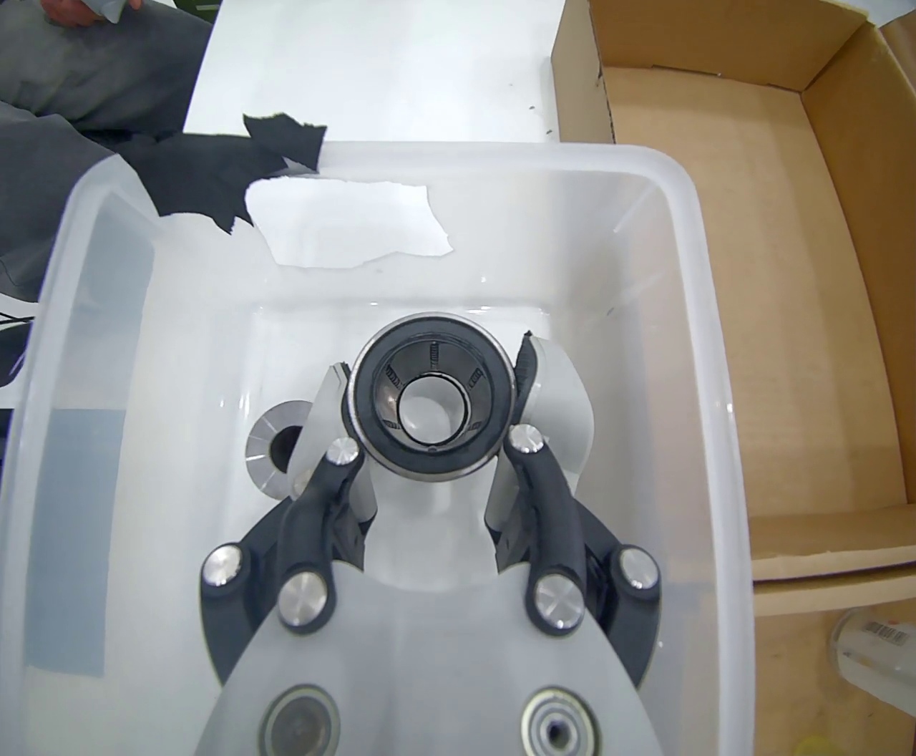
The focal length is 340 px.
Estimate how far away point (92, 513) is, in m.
0.11
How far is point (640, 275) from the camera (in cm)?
11.7
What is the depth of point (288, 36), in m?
0.25
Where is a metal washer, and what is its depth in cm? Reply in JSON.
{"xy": [259, 459], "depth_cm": 12.9}
